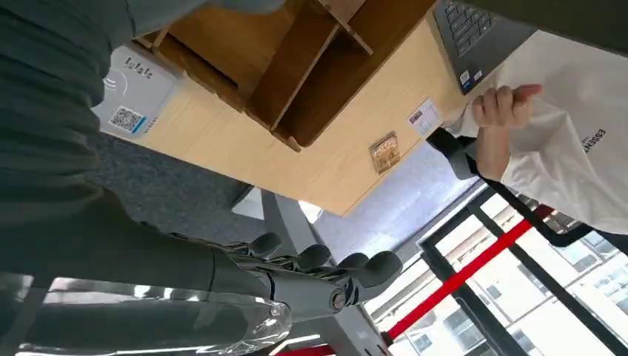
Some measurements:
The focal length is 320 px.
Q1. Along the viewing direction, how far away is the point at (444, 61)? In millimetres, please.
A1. 504 mm

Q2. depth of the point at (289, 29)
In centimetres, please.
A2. 27.5 cm

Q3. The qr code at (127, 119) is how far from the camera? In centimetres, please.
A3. 29.8 cm

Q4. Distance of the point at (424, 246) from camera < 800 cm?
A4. Yes

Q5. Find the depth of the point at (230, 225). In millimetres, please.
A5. 1762 mm

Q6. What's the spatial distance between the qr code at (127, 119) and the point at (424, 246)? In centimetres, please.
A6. 350.7 cm

